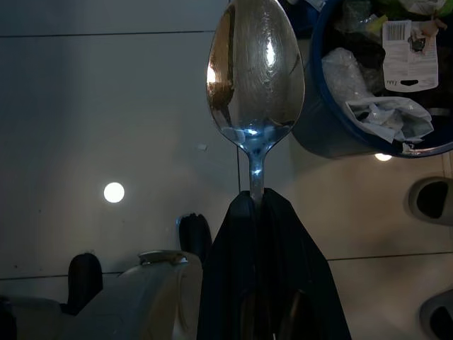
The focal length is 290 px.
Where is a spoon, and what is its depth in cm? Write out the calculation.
Location: (255, 71)
Opposite edges: (207, 100), (303, 100)
Span in the image = 303 - 207 = 96 px
Real span: about 4.1 cm
Depth = focal length * real span / span in the image = 290 * 4.1 / 96 = 12.4 cm
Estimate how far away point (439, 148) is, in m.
0.38
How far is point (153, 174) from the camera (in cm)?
63.5
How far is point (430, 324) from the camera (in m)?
0.61
